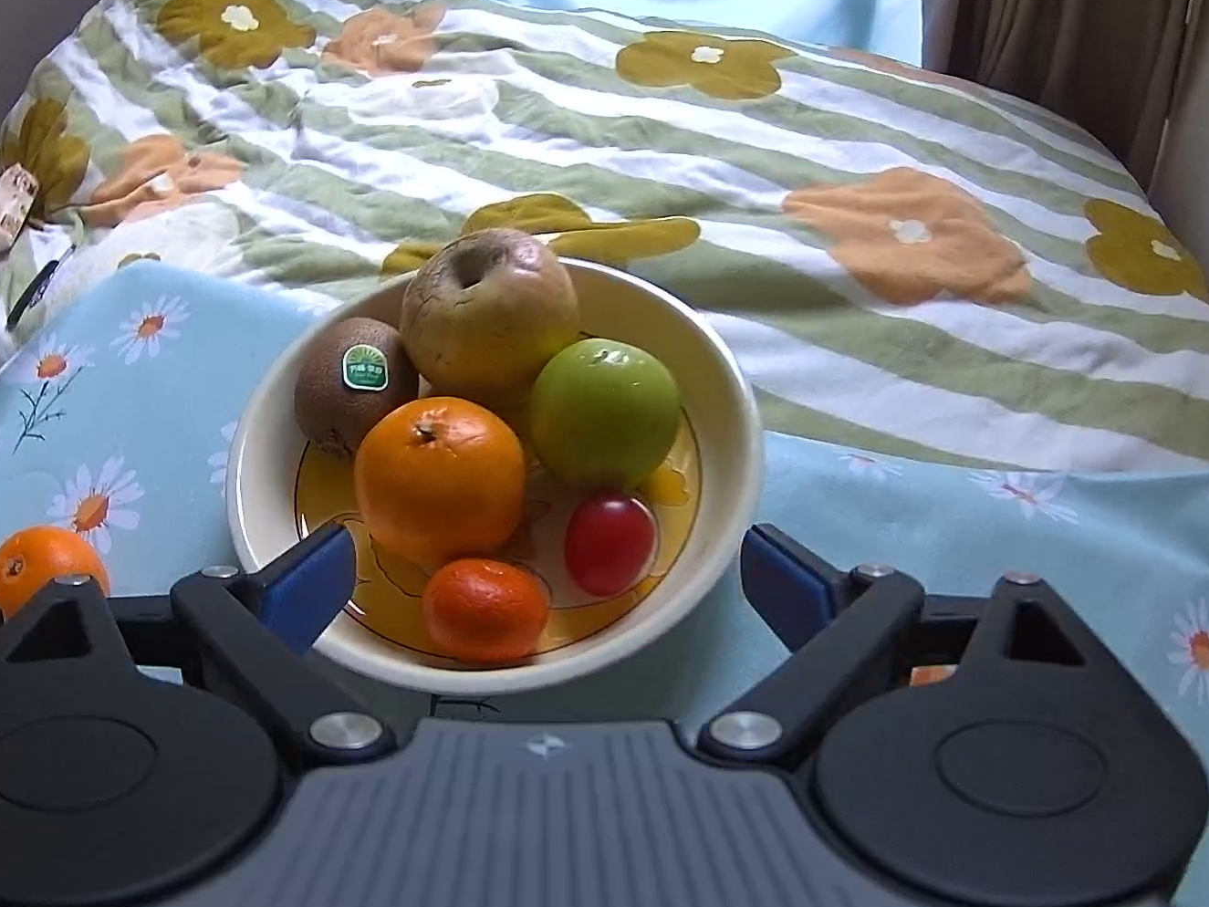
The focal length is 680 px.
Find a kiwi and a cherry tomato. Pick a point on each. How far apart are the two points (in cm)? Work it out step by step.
Kiwi: pixel (343, 398), depth ≈ 25.1 cm
Cherry tomato: pixel (612, 534), depth ≈ 21.4 cm
Difference in the image plane ≈ 10.7 cm
Depth difference = 25.1 - 21.4 = 3.7 cm
Straight-line distance = √(difference in the image plane² + depth difference²) = √(10.7² + 3.7²) = 11.3 cm
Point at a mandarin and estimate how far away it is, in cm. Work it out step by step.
Position in the image: (440, 475)
Opposite edges: (356, 504), (524, 456)
Apparent span = √((524 - 356)² + (504 - 456)²) = 175 px
Real span ≈ 5.9 cm
Depth = focal length × real span / apparent span = 680 × 5.9 / 175 = 22.9 cm
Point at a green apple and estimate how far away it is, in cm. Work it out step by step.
Position in the image: (607, 401)
Opposite edges: (584, 489), (622, 343)
Apparent span = √((622 - 584)² + (489 - 343)²) = 151 px
Real span ≈ 5.2 cm
Depth = focal length × real span / apparent span = 680 × 5.2 / 151 = 23.4 cm
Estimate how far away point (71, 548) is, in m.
0.213
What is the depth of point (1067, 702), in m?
0.049
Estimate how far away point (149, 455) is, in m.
0.286
